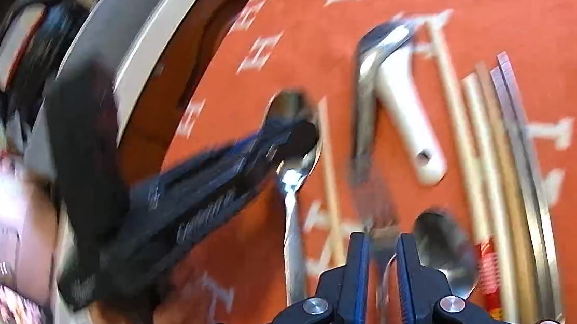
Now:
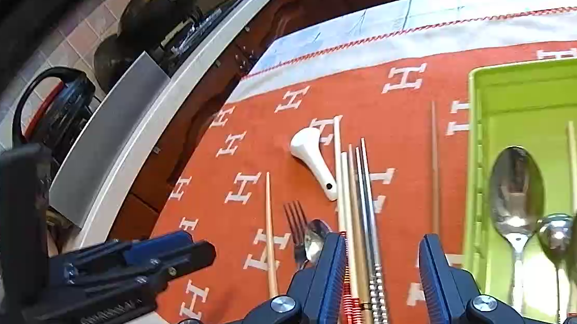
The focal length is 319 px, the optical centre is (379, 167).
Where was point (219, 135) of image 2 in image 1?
[242, 42]
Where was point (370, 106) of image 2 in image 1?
[498, 1]
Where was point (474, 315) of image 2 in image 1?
on the gripper
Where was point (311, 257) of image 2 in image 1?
hidden
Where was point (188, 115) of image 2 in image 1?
[202, 18]
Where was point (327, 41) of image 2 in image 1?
out of view
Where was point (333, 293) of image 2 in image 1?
on the gripper
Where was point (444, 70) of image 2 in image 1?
out of view
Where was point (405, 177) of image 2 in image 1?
out of view
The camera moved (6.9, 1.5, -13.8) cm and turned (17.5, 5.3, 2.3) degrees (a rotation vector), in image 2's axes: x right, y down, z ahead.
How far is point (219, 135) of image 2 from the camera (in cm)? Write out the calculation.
In image 1: (242, 42)
Lens distortion: too large to triangulate
Depth ≈ 47.9 cm
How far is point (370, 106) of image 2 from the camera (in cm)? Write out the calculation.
In image 1: (498, 1)
Lens distortion: too large to triangulate
Depth ≈ 35.1 cm
